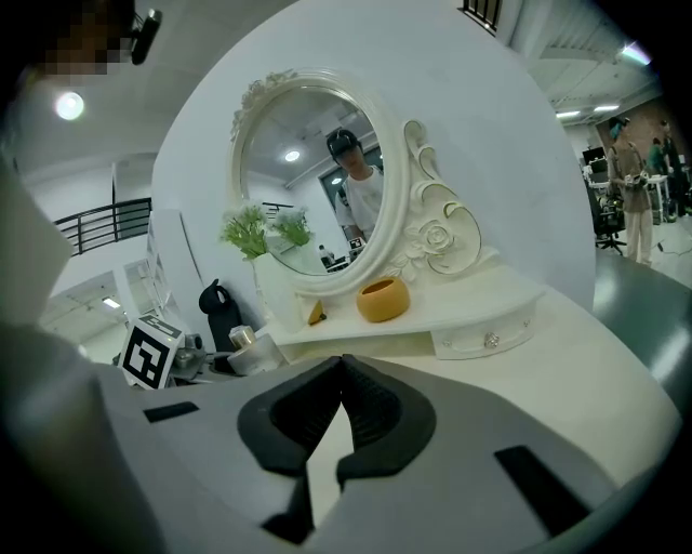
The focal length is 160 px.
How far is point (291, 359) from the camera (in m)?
0.42
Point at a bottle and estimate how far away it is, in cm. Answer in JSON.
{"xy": [245, 348], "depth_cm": 16.9}
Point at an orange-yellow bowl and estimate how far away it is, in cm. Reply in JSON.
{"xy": [384, 299], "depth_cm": 26.4}
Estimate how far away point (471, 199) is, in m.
0.24
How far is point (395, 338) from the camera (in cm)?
34.7
